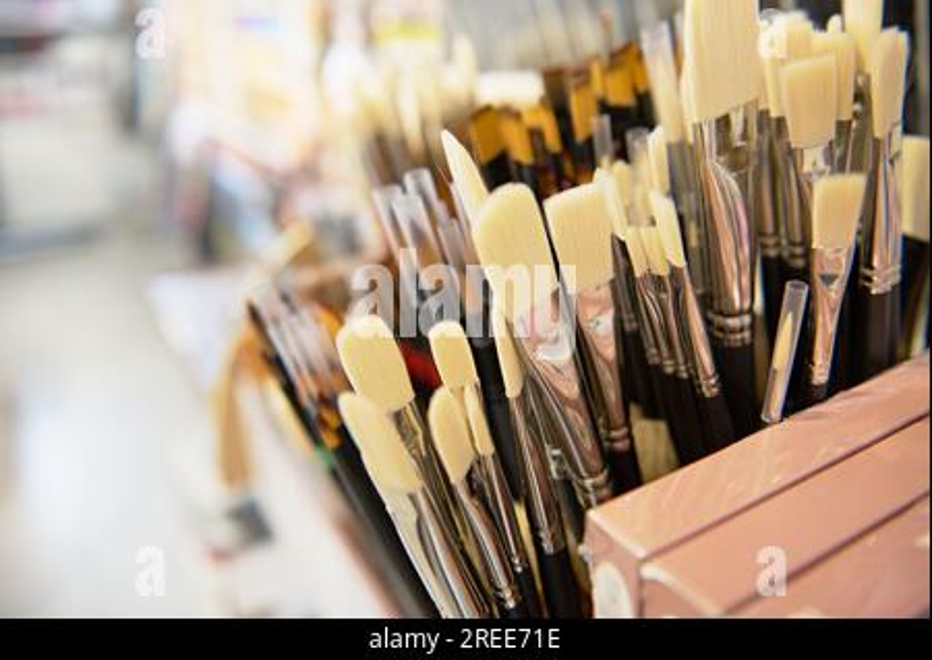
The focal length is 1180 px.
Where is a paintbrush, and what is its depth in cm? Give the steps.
Position in the image: (883, 212)
Opposite edges: (870, 377), (891, 30)
Size in pixels = √((891 − 870)² + (377 − 30)²) = 348 px
Physical size ≈ 11.3 cm
Distance from the camera = focal length × physical size / size in pixels = 1180 × 11.3 / 348 = 38.3 cm
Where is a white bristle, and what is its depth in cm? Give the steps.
Position in the image: (514, 249)
Opposite edges: (504, 187), (525, 311)
Size in pixels = √((525 − 504)² + (311 − 187)²) = 126 px
Physical size ≈ 3.6 cm
Distance from the camera = focal length × physical size / size in pixels = 1180 × 3.6 / 126 = 33.7 cm
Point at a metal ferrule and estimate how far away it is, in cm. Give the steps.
Position in the image: (730, 214)
Opposite edges: (727, 114), (734, 340)
Size in pixels = √((734 − 727)² + (340 − 114)²) = 226 px
Physical size ≈ 7.2 cm
Distance from the camera = focal length × physical size / size in pixels = 1180 × 7.2 / 226 = 37.6 cm
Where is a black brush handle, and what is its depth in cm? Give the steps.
Position in the image: (380, 530)
Opposite edges: (338, 431), (423, 615)
Size in pixels = √((423 − 338)² + (615 − 431)²) = 203 px
Physical size ≈ 7.4 cm
Distance from the camera = focal length × physical size / size in pixels = 1180 × 7.4 / 203 = 43.0 cm
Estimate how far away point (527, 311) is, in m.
0.350
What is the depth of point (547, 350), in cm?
35.8
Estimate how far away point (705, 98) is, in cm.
36.1
